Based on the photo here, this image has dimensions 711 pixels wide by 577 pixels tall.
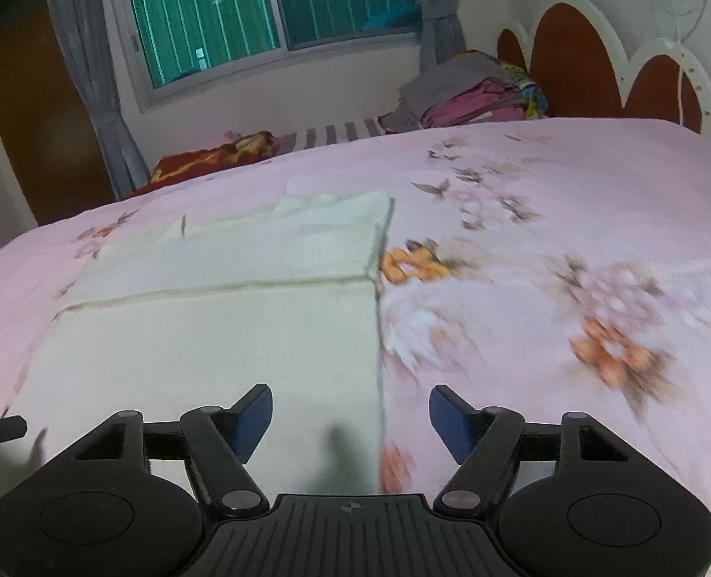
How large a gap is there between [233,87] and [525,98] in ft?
4.631

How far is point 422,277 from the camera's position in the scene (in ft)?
0.962

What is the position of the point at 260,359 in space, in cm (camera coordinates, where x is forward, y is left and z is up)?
(24.9, 6.5, -4.9)

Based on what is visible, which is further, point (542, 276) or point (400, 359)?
point (542, 276)

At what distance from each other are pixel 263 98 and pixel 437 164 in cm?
161.5

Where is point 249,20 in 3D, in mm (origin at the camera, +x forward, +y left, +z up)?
(1518, 545, 1401)

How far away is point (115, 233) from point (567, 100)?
4.825ft

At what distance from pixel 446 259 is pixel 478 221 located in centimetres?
7.3

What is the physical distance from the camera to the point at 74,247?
49.3 cm

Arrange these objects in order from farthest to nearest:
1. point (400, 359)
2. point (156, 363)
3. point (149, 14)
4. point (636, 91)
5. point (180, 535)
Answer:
1. point (149, 14)
2. point (636, 91)
3. point (156, 363)
4. point (400, 359)
5. point (180, 535)

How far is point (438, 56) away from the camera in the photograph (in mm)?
1588

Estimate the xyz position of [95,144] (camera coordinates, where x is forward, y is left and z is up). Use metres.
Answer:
(1.679, 1.512, 0.859)

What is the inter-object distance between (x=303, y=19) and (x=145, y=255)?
176.7cm

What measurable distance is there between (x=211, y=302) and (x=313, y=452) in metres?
0.178

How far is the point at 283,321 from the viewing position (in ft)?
0.905

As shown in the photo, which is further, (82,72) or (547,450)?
(82,72)

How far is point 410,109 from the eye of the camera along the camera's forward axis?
146.5 centimetres

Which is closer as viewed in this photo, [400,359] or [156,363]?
[400,359]

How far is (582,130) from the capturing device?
0.535m

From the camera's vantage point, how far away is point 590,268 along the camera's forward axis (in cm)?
26.5

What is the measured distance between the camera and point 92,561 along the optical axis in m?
0.032

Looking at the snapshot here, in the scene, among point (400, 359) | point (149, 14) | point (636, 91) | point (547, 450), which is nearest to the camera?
point (547, 450)

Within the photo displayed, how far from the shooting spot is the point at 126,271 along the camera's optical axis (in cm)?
38.6
